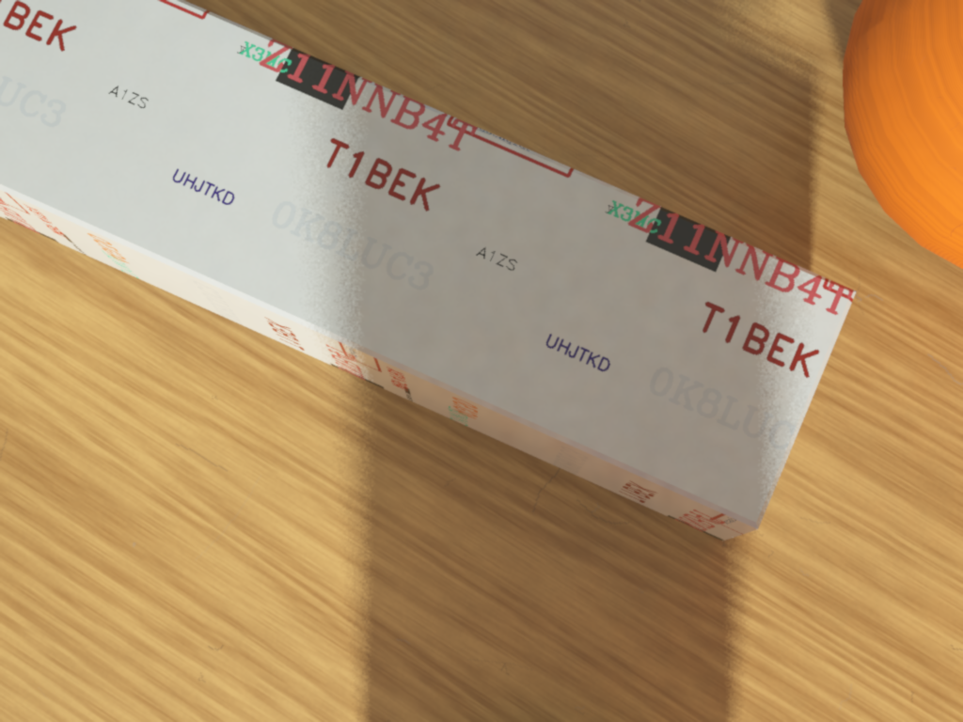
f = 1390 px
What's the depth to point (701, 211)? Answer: 271 millimetres
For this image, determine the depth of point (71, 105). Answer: 238 millimetres
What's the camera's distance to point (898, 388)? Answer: 264 millimetres
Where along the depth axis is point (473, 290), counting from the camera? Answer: 232 millimetres
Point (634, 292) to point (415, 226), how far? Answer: 39 millimetres
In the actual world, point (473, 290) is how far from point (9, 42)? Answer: 91 millimetres
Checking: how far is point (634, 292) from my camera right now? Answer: 232 millimetres
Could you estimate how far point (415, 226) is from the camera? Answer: 234 millimetres
